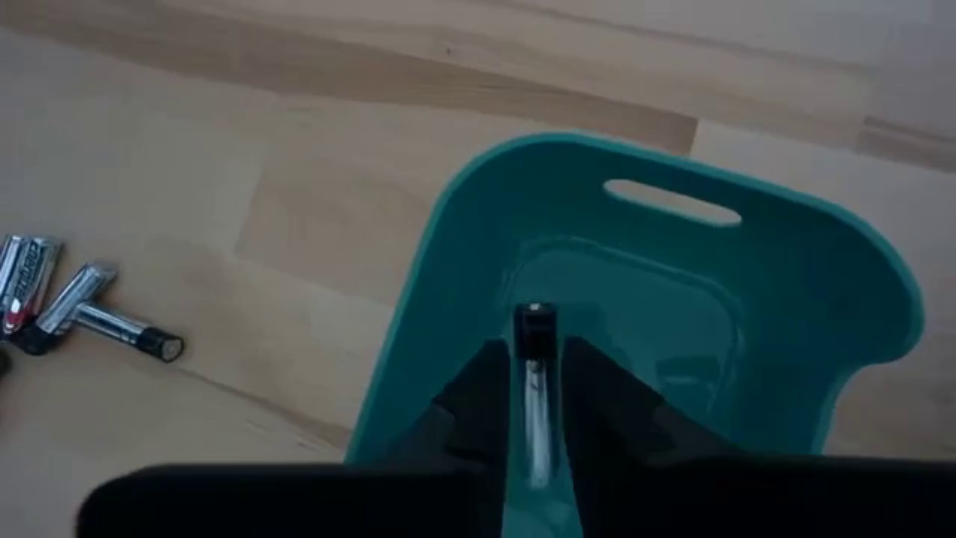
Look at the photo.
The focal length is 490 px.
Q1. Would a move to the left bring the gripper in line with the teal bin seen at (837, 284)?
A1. No.

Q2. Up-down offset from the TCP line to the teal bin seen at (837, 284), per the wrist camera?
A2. 15 mm up.

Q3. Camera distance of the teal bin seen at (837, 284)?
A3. 106 mm.

